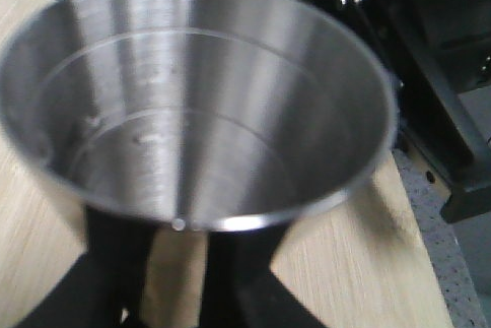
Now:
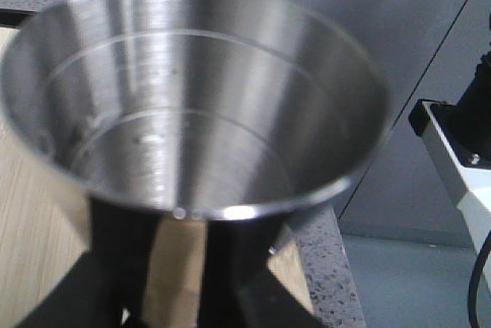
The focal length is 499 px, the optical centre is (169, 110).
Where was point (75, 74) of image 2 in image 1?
moved
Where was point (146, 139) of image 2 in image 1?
moved
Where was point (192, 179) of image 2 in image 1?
moved
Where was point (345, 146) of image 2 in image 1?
on the gripper
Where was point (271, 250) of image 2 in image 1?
on the gripper
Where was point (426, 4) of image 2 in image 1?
out of view
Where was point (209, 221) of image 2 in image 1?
on the gripper
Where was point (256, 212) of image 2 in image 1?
on the gripper
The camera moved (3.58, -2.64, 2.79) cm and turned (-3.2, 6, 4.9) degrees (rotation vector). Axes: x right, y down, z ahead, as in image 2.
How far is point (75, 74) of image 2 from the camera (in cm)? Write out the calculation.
Match in image 1: it moved, so can't triangulate
Depth ≈ 9.1 cm
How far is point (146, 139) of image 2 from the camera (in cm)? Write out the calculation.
Match in image 1: it moved, so can't triangulate
Depth ≈ 11.3 cm
